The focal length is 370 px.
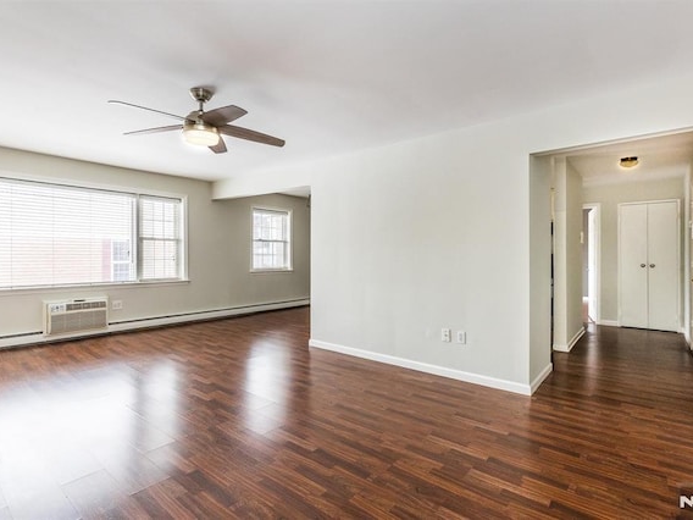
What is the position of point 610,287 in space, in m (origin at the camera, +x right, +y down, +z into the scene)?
(4.52, 0.47, 6.14)

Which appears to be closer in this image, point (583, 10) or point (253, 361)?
point (583, 10)

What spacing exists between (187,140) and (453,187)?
96.0 inches

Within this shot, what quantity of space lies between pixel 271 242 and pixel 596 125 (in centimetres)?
664

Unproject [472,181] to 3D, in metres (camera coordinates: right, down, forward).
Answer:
(1.23, -0.76, 3.56)

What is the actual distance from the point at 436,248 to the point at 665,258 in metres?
4.43

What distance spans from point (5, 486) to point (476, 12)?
3.54m

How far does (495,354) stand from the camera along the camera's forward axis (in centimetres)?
344

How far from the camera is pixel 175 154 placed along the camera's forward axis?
5008mm

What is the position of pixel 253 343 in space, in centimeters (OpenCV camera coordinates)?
(-129, 117, 526)

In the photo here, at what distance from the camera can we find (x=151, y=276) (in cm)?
639

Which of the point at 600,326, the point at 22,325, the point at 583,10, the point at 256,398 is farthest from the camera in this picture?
the point at 600,326

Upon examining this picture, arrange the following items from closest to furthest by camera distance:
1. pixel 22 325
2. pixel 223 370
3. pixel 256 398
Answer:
pixel 256 398 < pixel 223 370 < pixel 22 325

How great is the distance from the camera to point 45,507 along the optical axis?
192 cm

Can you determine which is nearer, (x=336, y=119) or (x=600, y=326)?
(x=336, y=119)

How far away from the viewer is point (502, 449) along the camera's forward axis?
7.64 feet

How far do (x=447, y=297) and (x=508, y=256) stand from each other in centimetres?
74

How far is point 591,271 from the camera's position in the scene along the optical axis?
22.3ft

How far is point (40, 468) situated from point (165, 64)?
2.59 m

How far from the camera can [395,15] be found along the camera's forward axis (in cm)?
195

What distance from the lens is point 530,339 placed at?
10.7ft

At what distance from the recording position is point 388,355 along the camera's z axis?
4235 millimetres

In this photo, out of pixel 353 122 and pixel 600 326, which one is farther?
pixel 600 326
